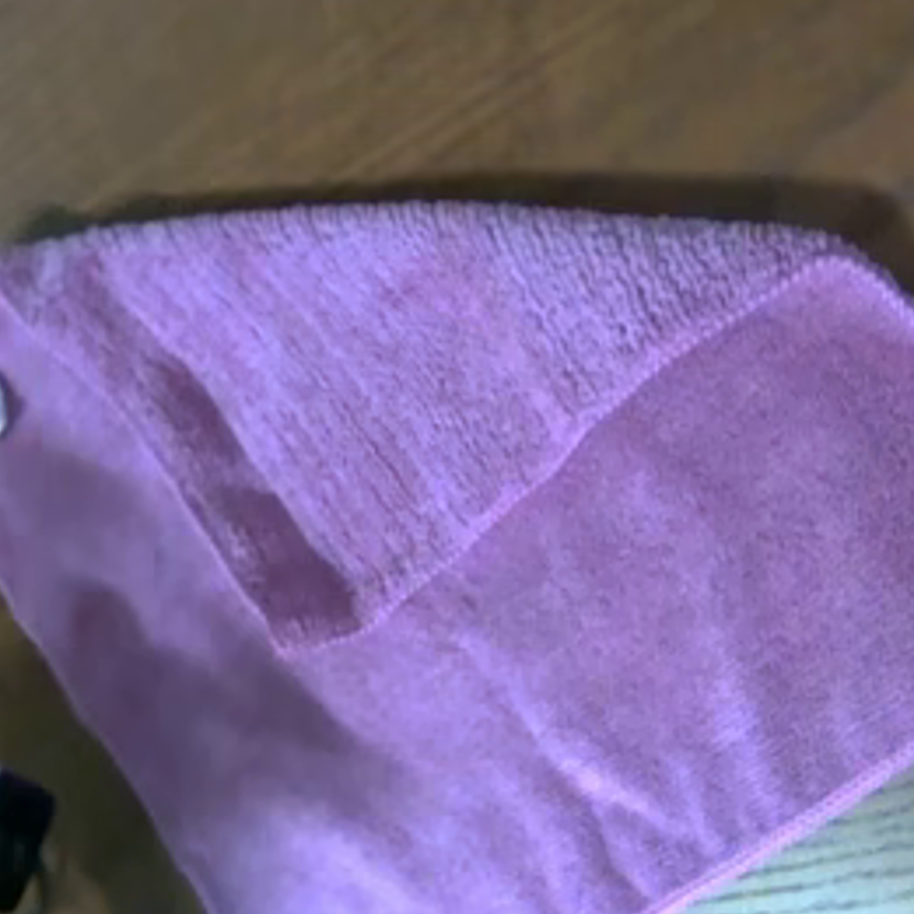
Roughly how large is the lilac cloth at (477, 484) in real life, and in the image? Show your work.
Real size ≈ 21.1 cm
Opposite edges: (302, 211), (728, 873)
Size in the image = √((728 − 302)² + (873 − 211)²) = 787 px
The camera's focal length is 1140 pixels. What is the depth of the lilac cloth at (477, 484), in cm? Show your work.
Distance from the camera = focal length × real size ÷ size in the image = 1140 × 21.1 ÷ 787 = 30.6 cm
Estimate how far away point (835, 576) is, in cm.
26.6
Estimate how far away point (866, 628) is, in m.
0.263
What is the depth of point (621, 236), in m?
0.262
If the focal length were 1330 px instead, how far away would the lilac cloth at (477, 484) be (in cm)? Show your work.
Distance from the camera = focal length × real size ÷ size in the image = 1330 × 21.1 ÷ 787 = 35.7 cm
